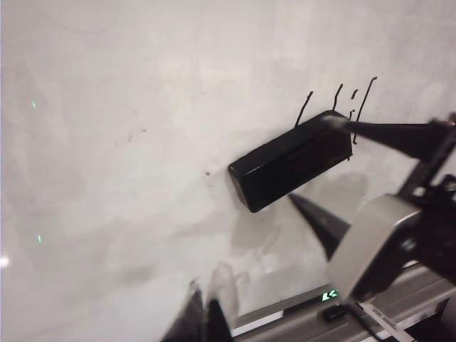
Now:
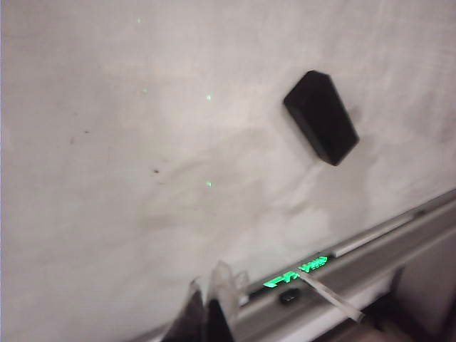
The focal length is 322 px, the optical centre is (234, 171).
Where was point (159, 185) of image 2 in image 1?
[209, 187]
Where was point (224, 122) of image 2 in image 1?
[277, 126]
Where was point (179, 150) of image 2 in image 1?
[231, 153]
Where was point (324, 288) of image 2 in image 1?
[373, 308]
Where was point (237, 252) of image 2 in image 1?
[282, 262]
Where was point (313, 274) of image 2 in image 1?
hidden
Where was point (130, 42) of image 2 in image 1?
[191, 41]
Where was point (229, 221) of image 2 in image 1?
[276, 229]
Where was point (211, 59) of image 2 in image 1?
[270, 60]
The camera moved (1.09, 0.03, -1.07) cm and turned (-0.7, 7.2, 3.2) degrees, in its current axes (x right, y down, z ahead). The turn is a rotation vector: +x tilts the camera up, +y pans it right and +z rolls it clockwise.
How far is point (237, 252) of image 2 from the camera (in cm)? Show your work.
In image 1: (282, 262)
Lens distortion: small
Corrected for the turn = (282, 262) rotated by (0.7, -7.2, -3.2) degrees = (246, 255)
Parallax in x = 246 - 237 = 9 px, too small to triangulate
Depth by eye ~ 44.0 cm
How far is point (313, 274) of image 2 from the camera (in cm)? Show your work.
In image 1: hidden, so can't triangulate
Depth by eye ~ 54.9 cm
